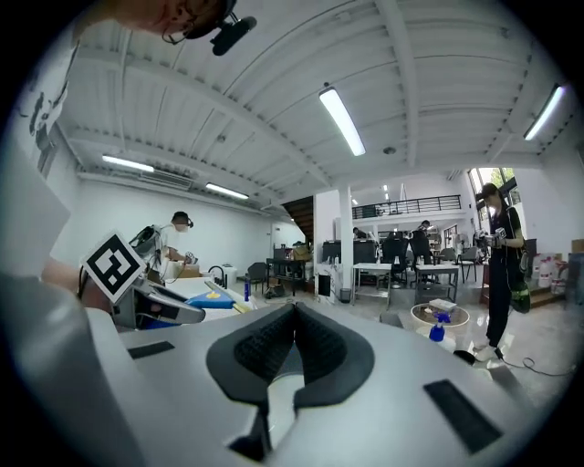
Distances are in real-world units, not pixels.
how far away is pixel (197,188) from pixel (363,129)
I get 5.0 m.

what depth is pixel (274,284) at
Its depth is about 4.5 m.

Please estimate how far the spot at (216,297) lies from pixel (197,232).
It comes to 5.2 m.

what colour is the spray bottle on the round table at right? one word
Blue

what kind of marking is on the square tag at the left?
black and white fiducial-style pattern

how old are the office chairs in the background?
Can't tell the chairs' age from a photo.

